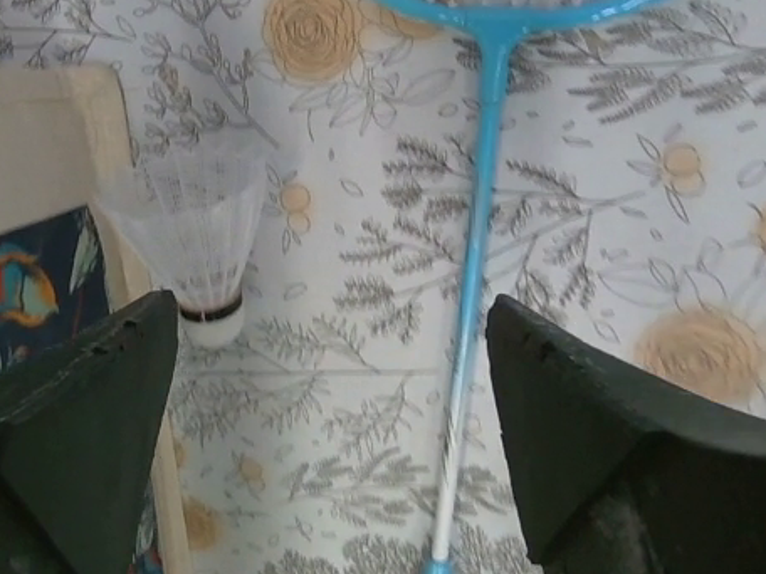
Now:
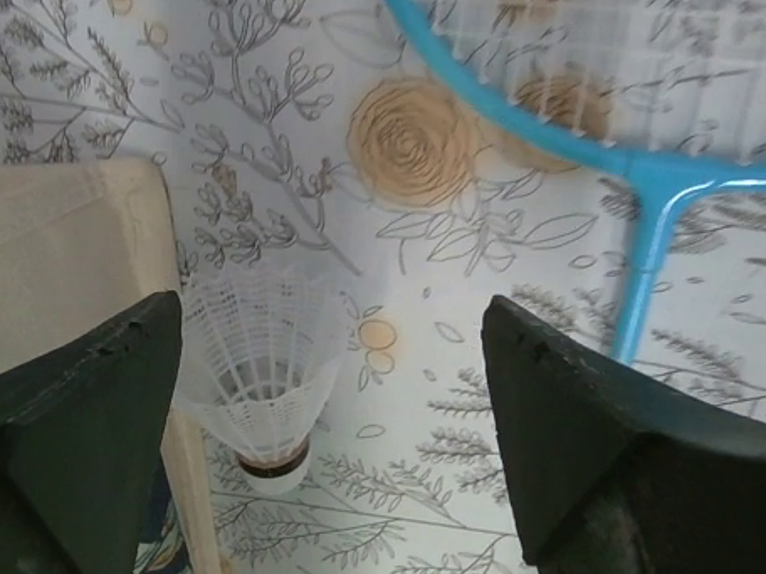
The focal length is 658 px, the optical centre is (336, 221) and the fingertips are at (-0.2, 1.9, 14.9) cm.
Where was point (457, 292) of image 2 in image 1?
[355, 151]
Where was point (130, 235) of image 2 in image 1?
[92, 134]
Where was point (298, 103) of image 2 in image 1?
[223, 5]
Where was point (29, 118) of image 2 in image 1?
[10, 45]
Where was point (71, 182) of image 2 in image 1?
[43, 83]
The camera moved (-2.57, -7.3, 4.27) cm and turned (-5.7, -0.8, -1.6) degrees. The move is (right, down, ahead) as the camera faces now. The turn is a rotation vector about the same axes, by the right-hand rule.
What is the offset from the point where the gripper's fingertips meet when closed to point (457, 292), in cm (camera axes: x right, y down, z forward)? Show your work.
In image 1: (355, 151)
Lens distortion: small
Without the rotation = (355, 151) rotated by (5.7, 0.8, 1.6) degrees = (367, 85)
Parallax in y = 85 - 292 = -207 px
Pixels from centre = 85 - 221 = -136 px
Depth = (focal length * move down - pixels from centre * move ahead) / parallax = (658 * (-7.3) - (-136) * 4.27) / (-207) = (-4803.4 - (-580.72)) / (-207) = -4222.68 / (-207) = 20.4 cm
Right of the camera = (x - centre x) * depth / focal length = (457 - 336) * 20.4 / 658 = 3.8 cm
Down from the camera = (y - centre y) * depth / focal length = (292 - 221) * 20.4 / 658 = 2.2 cm
Offset = (right, down, depth) - fingertips = (3.8, 2.2, 20.4) - (-0.2, 1.9, 14.9) = (4.0, 0.3, 5.5) cm
Is that point where the fingertips would close? no
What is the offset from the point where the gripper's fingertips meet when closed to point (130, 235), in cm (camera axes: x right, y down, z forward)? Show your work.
In image 1: (92, 134)
Lens distortion: small
Without the rotation = (92, 134) rotated by (5.7, 0.8, 1.6) degrees = (101, 60)
Parallax in y = 60 - 235 = -175 px
Pixels from centre = 60 - 221 = -161 px
Depth = (focal length * move down - pixels from centre * move ahead) / parallax = (658 * (-7.3) - (-161) * 4.27) / (-175) = (-4803.4 - (-687.47)) / (-175) = -4115.93 / (-175) = 23.5 cm
Right of the camera = (x - centre x) * depth / focal length = (130 - 336) * 23.5 / 658 = -7.4 cm
Down from the camera = (y - centre y) * depth / focal length = (235 - 221) * 23.5 / 658 = 0.5 cm
Offset = (right, down, depth) - fingertips = (-7.4, 0.5, 23.5) - (-0.2, 1.9, 14.9) = (-7.2, -1.4, 8.6) cm
Is that point where the fingertips would close? no
